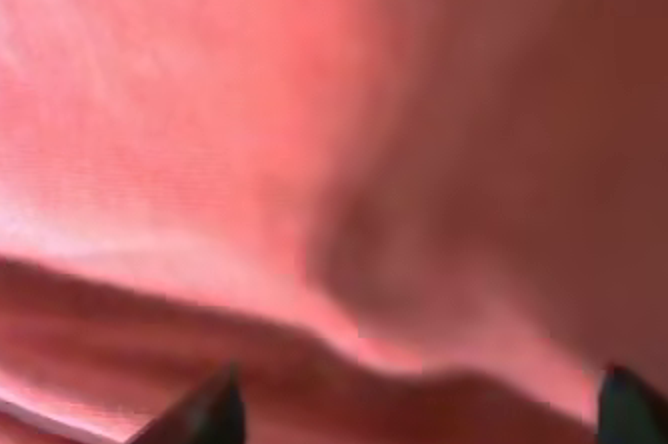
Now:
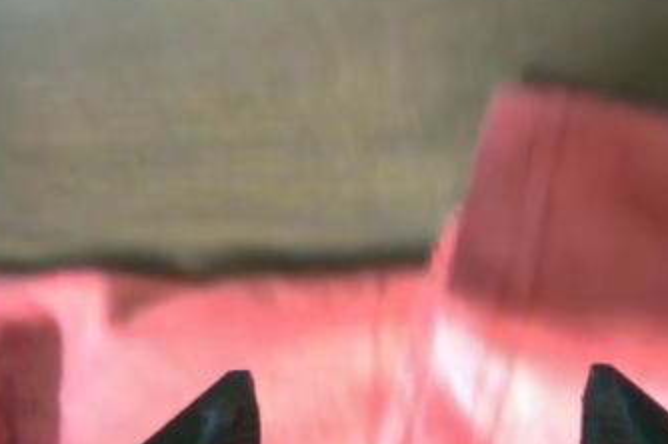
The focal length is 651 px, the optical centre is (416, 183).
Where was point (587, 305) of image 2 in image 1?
out of view
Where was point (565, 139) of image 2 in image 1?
out of view
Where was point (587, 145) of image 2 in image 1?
out of view
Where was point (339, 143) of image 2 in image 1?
out of view
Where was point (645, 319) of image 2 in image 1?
out of view
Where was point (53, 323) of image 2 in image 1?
out of view
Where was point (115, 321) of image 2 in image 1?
out of view
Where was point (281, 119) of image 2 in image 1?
out of view
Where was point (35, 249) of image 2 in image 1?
out of view
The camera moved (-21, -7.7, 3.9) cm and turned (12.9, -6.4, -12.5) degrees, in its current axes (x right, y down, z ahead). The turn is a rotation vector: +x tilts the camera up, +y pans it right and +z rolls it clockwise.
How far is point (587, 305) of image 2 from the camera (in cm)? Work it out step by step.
In image 1: out of view, so can't triangulate
Estimated depth: about 14.8 cm
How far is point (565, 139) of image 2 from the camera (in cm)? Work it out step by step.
In image 1: out of view, so can't triangulate
Estimated depth: about 16.1 cm
